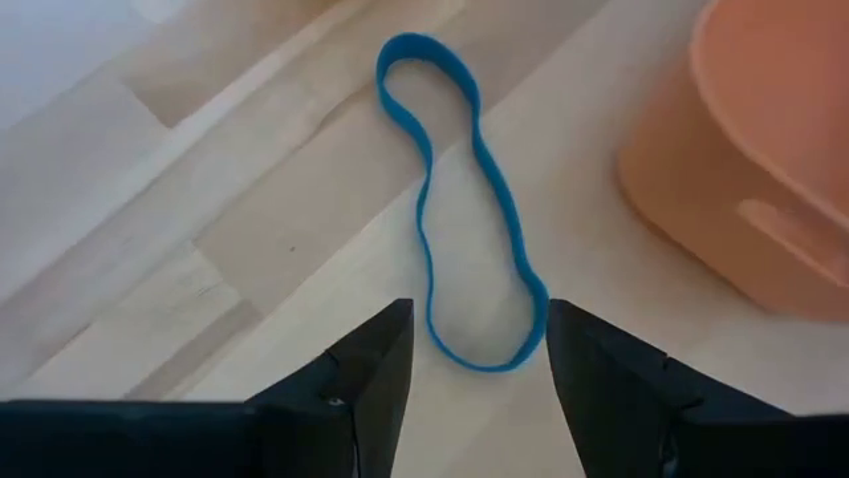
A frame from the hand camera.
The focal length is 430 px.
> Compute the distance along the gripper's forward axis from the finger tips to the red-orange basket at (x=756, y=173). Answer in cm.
2.4 centimetres.
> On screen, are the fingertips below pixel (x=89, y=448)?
No.
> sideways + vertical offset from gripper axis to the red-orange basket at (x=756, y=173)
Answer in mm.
Right 83 millimetres / up 33 millimetres.
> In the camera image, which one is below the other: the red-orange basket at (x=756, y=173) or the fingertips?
The fingertips.
